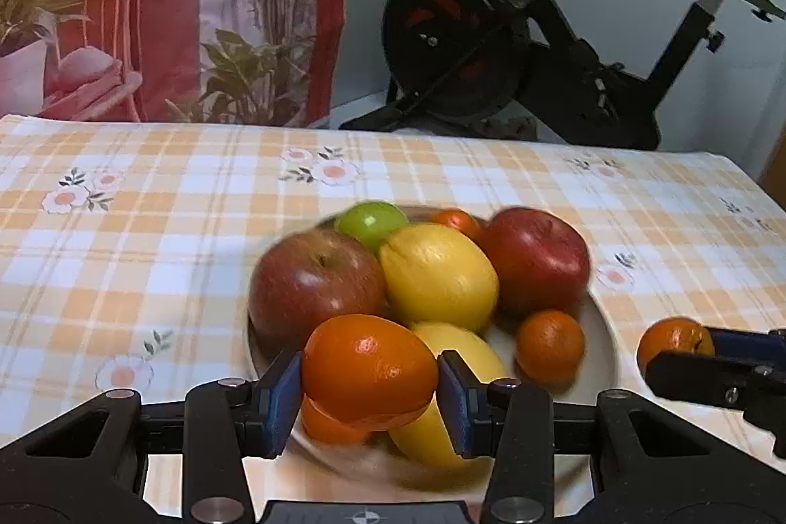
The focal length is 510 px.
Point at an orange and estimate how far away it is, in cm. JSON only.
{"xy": [368, 370], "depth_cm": 13.5}
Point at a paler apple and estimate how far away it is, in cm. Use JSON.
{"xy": [315, 274], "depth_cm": 22.2}
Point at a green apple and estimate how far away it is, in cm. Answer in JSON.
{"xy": [371, 223], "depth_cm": 27.3}
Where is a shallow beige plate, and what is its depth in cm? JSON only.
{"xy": [379, 465], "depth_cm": 20.7}
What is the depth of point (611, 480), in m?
0.071
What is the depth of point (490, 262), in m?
0.263
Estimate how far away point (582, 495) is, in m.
0.201
